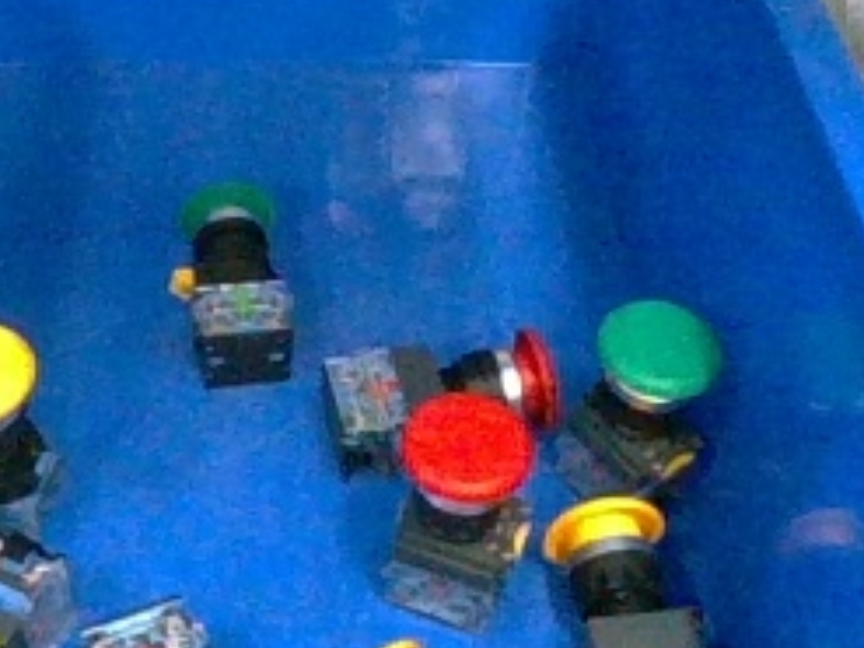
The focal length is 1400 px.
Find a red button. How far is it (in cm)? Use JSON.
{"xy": [466, 450], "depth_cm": 41.5}
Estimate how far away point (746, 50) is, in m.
0.45
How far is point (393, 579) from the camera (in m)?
0.45
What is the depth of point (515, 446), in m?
0.42
